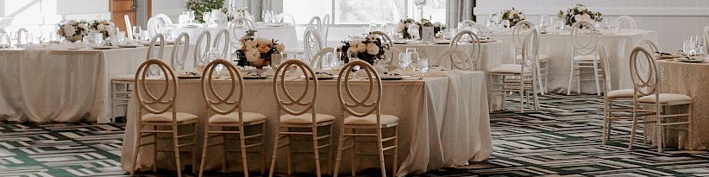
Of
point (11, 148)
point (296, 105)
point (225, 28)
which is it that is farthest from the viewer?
point (225, 28)

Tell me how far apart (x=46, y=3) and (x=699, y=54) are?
9734mm

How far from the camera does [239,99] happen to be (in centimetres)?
813

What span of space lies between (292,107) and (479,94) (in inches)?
53.3

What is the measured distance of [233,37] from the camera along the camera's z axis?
1606cm

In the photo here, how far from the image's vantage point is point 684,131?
9.35 metres

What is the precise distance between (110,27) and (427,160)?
17.3ft

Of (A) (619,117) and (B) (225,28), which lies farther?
(B) (225,28)

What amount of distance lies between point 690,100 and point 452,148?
6.31 feet

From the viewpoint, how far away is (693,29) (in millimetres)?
17431

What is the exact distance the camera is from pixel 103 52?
39.6 feet

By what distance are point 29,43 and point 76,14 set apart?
5.23 meters

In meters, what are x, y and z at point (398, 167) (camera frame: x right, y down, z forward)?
(0.27, 0.48, 8.26)

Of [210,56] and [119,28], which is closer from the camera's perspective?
[210,56]

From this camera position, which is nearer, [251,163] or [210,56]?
[251,163]

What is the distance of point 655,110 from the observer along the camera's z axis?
9341 mm

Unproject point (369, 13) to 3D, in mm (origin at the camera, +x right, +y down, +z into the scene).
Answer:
(230, -1113, 20370)

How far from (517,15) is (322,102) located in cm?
626

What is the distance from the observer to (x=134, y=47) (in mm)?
12519

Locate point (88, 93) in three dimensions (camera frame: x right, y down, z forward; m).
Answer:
(-2.22, 0.04, 12.01)

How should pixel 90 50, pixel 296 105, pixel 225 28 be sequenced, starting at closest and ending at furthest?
pixel 296 105 < pixel 90 50 < pixel 225 28

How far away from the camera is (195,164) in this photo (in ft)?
27.9

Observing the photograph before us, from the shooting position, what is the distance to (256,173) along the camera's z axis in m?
8.49
